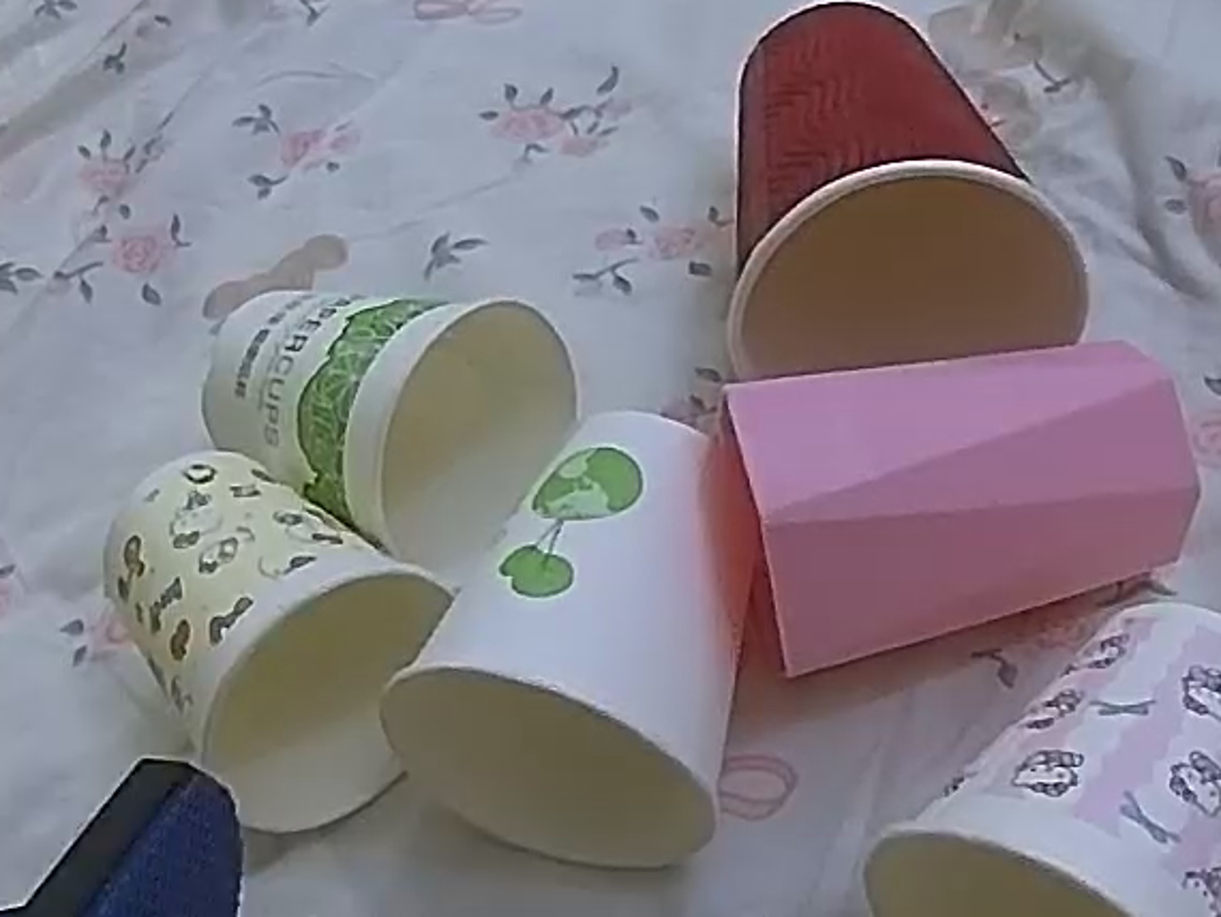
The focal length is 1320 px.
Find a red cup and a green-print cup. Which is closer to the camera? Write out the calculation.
Red cup: pixel (885, 221), depth ≈ 29.6 cm
Green-print cup: pixel (575, 686), depth ≈ 23.2 cm
Compare the depths: 23.2 < 29.6
Answer: green-print cup
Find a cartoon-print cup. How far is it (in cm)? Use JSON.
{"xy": [1074, 898], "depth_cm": 19.7}
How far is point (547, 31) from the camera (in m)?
0.491
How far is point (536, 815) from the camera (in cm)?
26.8
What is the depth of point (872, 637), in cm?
27.1
